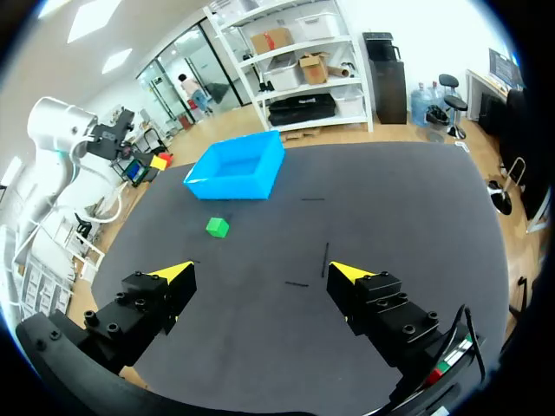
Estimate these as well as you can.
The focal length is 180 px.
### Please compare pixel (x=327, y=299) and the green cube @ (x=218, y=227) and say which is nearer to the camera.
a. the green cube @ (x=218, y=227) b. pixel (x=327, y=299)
b

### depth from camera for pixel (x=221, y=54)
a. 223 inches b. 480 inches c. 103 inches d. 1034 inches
c

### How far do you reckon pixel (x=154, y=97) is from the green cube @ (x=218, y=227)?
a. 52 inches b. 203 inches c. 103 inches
b

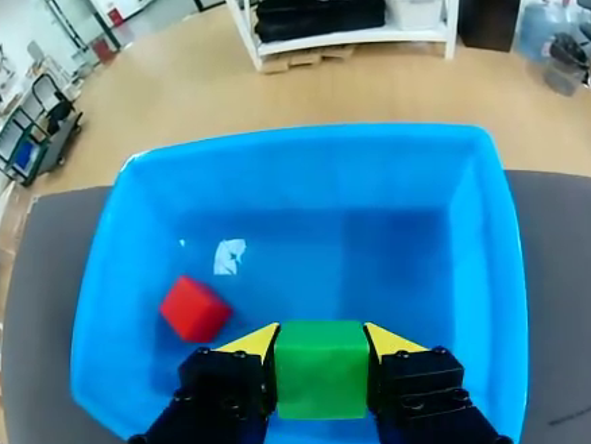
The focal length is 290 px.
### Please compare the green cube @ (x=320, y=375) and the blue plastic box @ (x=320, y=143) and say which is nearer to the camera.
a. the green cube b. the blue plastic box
a

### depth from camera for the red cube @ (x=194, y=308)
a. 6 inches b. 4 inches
a

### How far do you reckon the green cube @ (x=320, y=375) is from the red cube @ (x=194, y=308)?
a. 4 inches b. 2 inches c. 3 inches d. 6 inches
a

